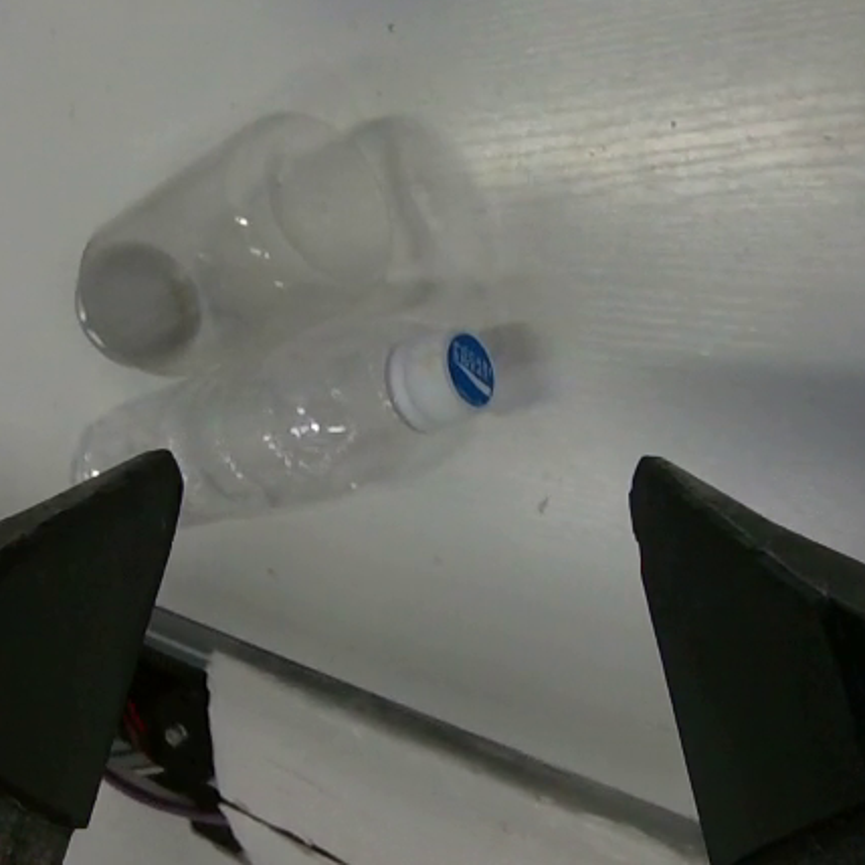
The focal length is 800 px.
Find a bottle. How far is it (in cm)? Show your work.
Pixel: (344, 409)
Opposite edges: (262, 357), (310, 499)
Apparent size = sqrt((310 - 262)^2 + (499 - 357)^2) = 150 px
True size ≈ 6.6 cm
Distance = focal length * true size / apparent size = 800 * 6.6 / 150 = 35.2 cm
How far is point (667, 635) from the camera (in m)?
0.127
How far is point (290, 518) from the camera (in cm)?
36.6
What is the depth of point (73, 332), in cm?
43.8
